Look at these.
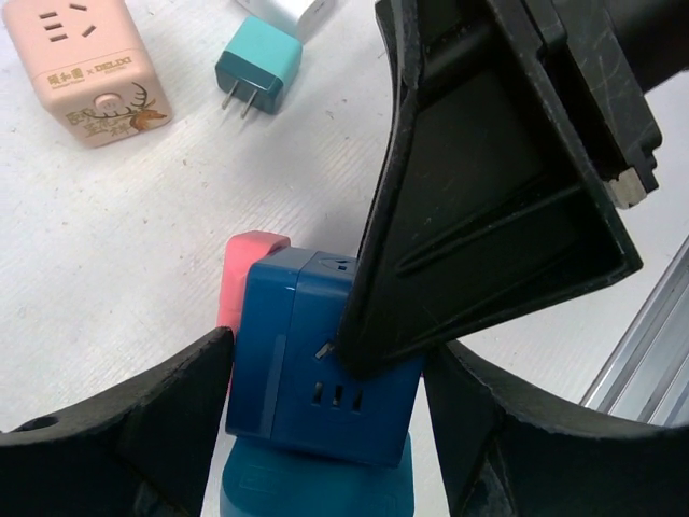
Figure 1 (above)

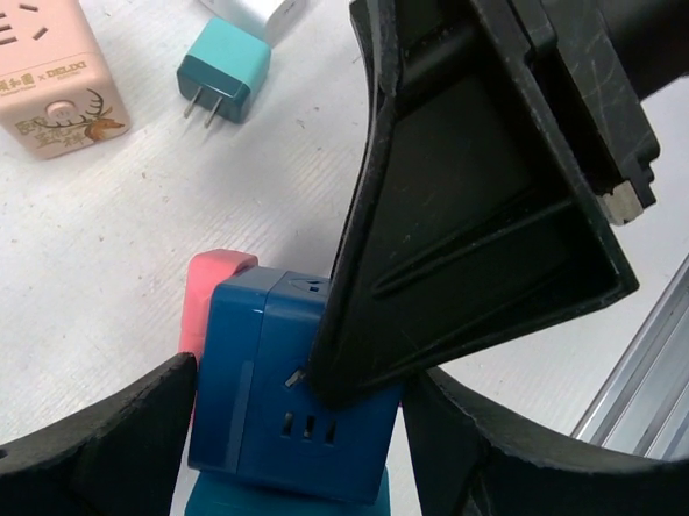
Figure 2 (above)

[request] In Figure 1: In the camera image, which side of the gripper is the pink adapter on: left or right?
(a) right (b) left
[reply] b
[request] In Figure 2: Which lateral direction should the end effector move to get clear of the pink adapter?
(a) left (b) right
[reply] b
